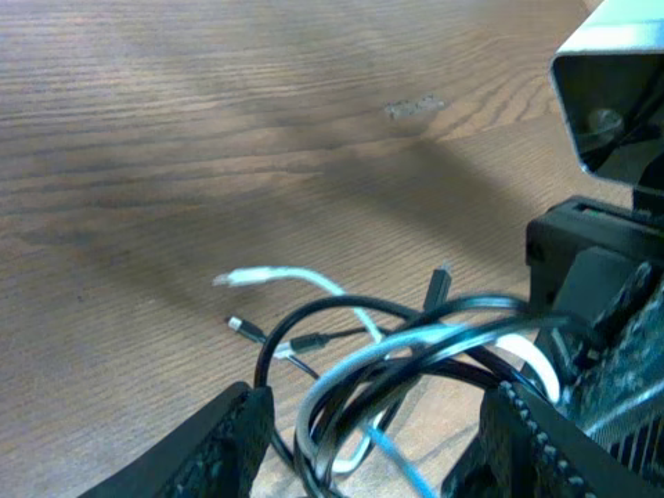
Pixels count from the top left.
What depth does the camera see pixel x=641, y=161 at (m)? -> 0.098
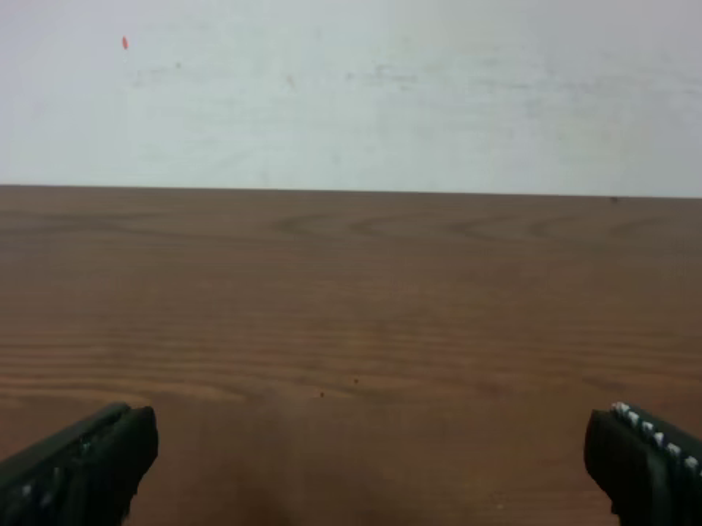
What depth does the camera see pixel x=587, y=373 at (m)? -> 0.341
